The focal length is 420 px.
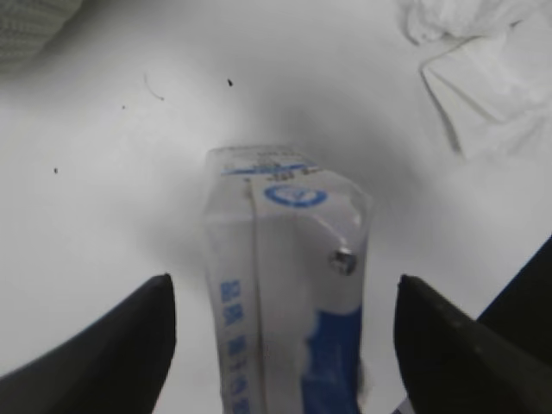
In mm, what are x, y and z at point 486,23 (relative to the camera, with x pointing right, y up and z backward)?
(82, 68, -169)

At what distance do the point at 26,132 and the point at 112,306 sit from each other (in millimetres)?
84

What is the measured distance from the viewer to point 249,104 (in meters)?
0.186

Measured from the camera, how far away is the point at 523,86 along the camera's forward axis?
7.27 inches

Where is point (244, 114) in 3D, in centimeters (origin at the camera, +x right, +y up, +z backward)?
(-1.5, 3.5, -18.6)

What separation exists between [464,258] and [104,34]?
7.66 inches

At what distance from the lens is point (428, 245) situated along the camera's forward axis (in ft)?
0.687

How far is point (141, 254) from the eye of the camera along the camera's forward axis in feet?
0.628

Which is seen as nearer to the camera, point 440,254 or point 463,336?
point 463,336

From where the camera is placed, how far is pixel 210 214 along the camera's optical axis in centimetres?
8.7

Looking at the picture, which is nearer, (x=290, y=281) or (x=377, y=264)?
(x=290, y=281)

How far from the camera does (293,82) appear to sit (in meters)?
0.186

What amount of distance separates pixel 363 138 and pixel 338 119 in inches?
0.58

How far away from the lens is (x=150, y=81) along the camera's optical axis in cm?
17.9

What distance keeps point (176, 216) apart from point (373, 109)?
0.332 ft

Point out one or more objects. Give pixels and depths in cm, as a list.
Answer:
- carton (290, 259): 8.7 cm

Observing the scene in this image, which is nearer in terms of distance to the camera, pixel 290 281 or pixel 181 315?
pixel 290 281

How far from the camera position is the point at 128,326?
90 millimetres
